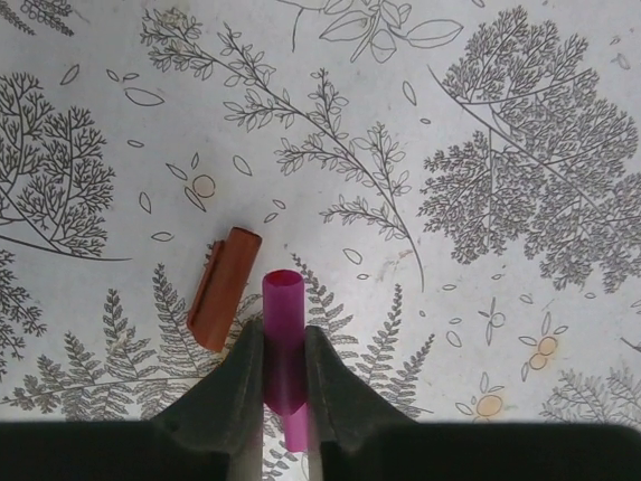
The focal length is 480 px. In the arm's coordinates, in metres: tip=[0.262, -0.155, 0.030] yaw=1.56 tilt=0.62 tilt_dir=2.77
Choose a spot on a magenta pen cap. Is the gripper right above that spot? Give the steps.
Magenta pen cap: at (282, 304)
Going straight down, the gripper lands at: (289, 334)
Offset right in the image ≈ -0.006 m
Offset up in the image ≈ 0.018 m
Image right, in the arm's axes = (cos(yaw), sin(yaw)) = (cos(1.56), sin(1.56)) = (0.011, 1.000)
Image up, in the arm's axes = (-sin(yaw), cos(yaw)) = (-1.000, 0.011)
Move = offset right × image right + offset up × image up = -0.006 × (0.011, 1.000) + 0.018 × (-1.000, 0.011) = (-0.018, -0.006) m
Target = tip + move = (0.262, -0.155) + (-0.018, -0.006) = (0.244, -0.161) m
Length of the move = √((-0.018)² + (-0.006)²) = 0.019 m
Lined up (within 0.02 m)? 0.019 < 0.02, so yes
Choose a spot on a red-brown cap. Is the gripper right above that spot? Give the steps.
Red-brown cap: at (223, 285)
Going straight down, the gripper lands at: (289, 334)
Offset right in the image ≈ -0.018 m
Offset up in the image ≈ 0.012 m
Image right, in the arm's axes = (cos(yaw), sin(yaw)) = (cos(1.56), sin(1.56)) = (0.011, 1.000)
Image up, in the arm's axes = (-sin(yaw), cos(yaw)) = (-1.000, 0.011)
Move = offset right × image right + offset up × image up = -0.018 × (0.011, 1.000) + 0.012 × (-1.000, 0.011) = (-0.012, -0.018) m
Target = tip + move = (0.262, -0.155) + (-0.012, -0.018) = (0.250, -0.173) m
Length of the move = √((-0.012)² + (-0.018)²) = 0.022 m
Lined up (within 0.02 m)? 0.022 ≥ 0.02, so no
